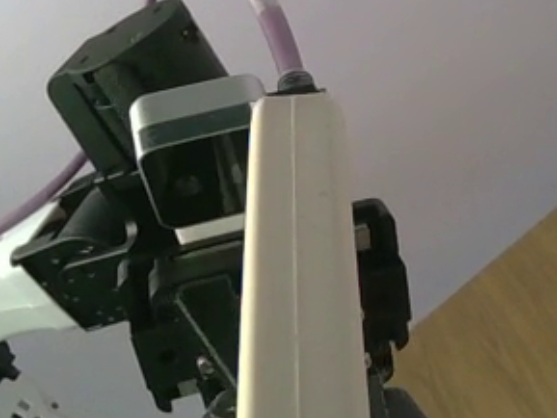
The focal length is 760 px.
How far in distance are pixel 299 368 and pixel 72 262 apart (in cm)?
32.3

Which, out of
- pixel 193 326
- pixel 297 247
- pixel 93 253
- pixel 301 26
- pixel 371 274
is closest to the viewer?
pixel 297 247

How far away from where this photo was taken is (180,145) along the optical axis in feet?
0.73

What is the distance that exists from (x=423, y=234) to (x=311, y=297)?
2.624 feet

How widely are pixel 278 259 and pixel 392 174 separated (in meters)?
0.76

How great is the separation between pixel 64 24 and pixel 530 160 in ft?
1.70

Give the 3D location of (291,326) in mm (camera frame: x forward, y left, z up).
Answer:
(74, -1, -11)

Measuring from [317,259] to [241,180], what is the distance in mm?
161

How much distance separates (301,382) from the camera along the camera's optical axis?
0.07 m

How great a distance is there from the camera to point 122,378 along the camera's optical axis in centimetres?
90.8

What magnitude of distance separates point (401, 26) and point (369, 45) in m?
0.04

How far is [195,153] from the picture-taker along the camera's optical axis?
22.6cm

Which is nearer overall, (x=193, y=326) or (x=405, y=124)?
(x=193, y=326)

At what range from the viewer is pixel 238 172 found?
23.6 cm

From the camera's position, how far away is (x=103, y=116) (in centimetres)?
33.0

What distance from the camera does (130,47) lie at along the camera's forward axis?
0.30 m

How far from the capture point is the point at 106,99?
1.047ft

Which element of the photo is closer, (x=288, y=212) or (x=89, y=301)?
(x=288, y=212)

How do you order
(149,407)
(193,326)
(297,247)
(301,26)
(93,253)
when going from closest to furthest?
(297,247), (193,326), (93,253), (301,26), (149,407)

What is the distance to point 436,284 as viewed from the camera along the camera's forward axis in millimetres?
884

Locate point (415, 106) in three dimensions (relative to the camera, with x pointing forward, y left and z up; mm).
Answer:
(803, -148, 110)

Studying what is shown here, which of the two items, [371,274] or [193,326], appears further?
[371,274]

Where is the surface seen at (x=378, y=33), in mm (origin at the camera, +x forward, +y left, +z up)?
(771, -104, 182)
